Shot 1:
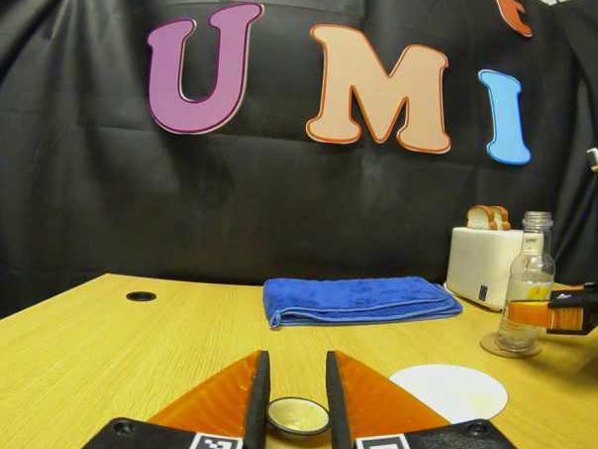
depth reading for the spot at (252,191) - 61.7cm
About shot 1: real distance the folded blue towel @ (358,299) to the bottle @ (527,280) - 28.8cm
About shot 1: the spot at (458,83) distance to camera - 63.5cm
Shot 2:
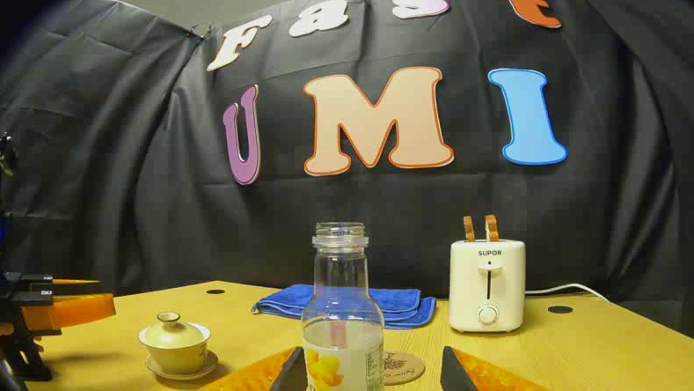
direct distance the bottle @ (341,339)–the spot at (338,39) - 90.8cm
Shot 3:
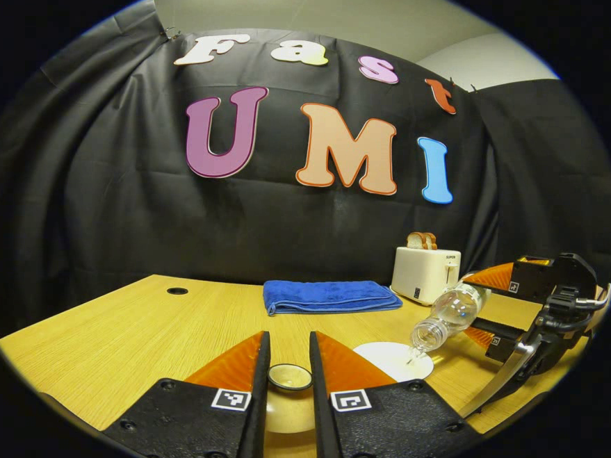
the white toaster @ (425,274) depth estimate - 50.1cm
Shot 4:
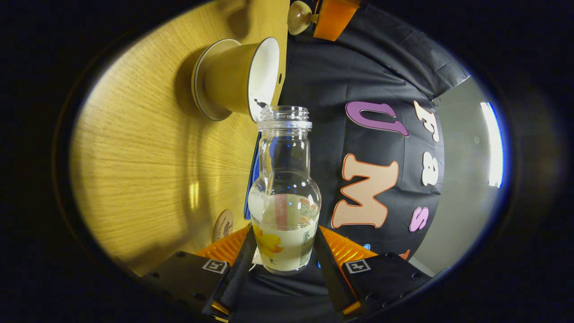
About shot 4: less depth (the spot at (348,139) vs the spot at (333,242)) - the spot at (333,242)
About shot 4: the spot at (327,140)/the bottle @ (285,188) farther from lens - the spot at (327,140)
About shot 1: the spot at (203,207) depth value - 61.4cm
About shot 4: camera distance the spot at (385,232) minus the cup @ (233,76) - 45.4cm
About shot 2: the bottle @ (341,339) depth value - 15.5cm
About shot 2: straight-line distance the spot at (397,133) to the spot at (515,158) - 29.1cm
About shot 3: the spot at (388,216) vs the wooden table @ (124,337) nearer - the wooden table @ (124,337)
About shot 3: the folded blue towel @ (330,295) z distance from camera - 51.6cm
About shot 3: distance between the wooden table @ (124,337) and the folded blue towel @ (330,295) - 44.7cm
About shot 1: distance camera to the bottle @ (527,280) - 29.1cm
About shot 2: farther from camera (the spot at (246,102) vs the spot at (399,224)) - the spot at (246,102)
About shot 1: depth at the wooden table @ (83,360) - 24.1cm
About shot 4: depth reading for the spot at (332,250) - 8.9cm
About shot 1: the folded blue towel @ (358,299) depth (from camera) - 52.0cm
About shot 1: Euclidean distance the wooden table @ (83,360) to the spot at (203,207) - 42.3cm
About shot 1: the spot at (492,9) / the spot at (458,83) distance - 43.3cm
